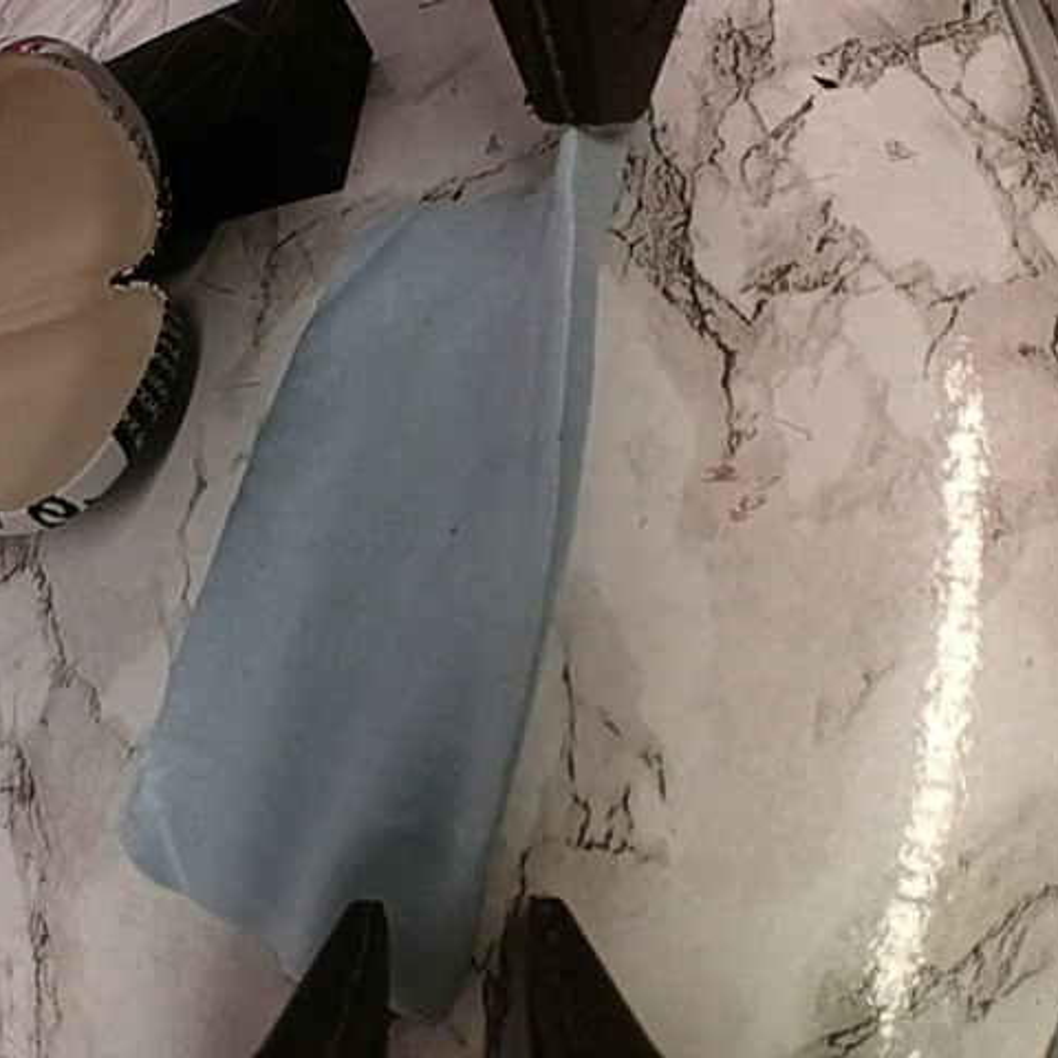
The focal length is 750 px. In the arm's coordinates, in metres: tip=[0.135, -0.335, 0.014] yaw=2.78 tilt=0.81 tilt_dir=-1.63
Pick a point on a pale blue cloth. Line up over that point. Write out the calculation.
Pale blue cloth: at (336, 743)
Going straight down, the gripper lands at: (470, 924)
Offset right in the image ~ -0.022 m
Offset up in the image ~ 0.028 m
Image right, in the arm's axes = (cos(yaw), sin(yaw)) = (cos(2.78), sin(2.78)) = (-0.935, 0.354)
Image up, in the arm's axes = (-sin(yaw), cos(yaw)) = (-0.354, -0.935)
Move = offset right * image right + offset up * image up = -0.022 * (-0.935, 0.354) + 0.028 * (-0.354, -0.935) = (0.011, -0.034) m
New position = tip + move = (0.135, -0.335) + (0.011, -0.034) = (0.146, -0.369) m
Length of the move = sqrt(0.011**2 + (-0.034)**2) = 0.036 m
Lined up to begin with (within 0.02 m)? 0.036 >= 0.02, so no
